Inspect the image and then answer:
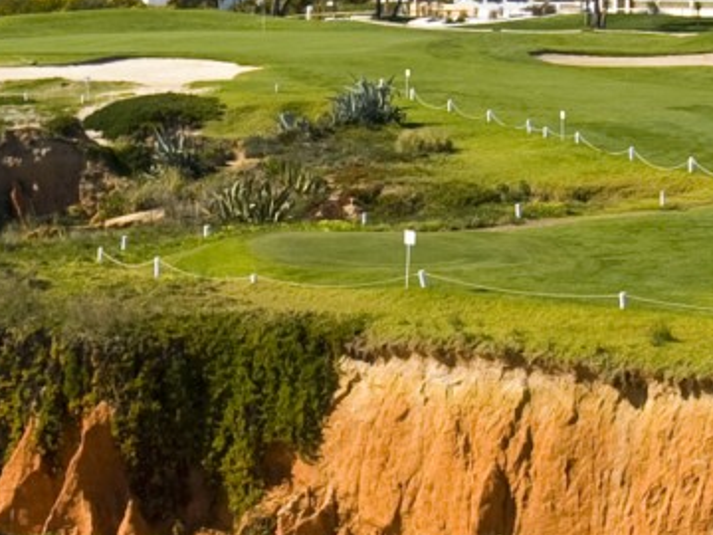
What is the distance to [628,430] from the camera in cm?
2983

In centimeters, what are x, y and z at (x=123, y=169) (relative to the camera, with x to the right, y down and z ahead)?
(-488, -204, 5760)

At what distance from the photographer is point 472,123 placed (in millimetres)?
62531

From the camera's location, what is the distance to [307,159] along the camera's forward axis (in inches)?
2244

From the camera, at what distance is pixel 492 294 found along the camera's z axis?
34.4m

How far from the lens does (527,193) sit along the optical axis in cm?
4968

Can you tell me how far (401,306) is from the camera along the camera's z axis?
1328 inches

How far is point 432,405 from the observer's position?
103 feet

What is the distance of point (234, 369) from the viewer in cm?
3300

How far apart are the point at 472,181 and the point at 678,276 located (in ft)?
54.9

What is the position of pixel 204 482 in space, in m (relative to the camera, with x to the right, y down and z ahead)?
(-1.81, 2.53, 32.66)

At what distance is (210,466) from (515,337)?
3.98m

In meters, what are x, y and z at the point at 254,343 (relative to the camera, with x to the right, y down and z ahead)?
(-1.25, 0.91, 33.13)

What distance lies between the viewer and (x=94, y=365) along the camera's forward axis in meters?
33.3
